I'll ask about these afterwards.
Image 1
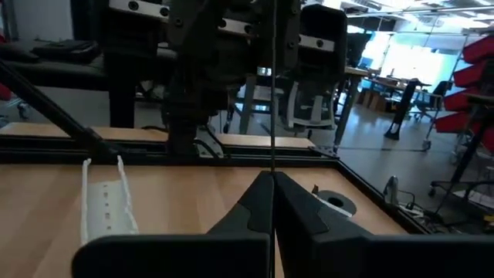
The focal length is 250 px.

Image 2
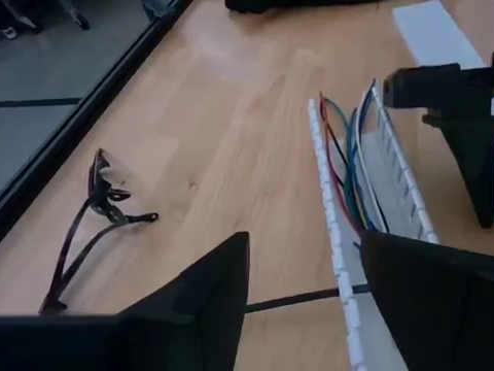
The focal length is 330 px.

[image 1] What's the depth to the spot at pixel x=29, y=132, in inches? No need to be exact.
19 in.
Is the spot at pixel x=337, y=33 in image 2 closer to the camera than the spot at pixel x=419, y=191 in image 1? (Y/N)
Y.
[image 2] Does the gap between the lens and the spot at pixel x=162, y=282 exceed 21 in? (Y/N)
N.
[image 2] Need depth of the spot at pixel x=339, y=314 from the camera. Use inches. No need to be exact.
8 in.
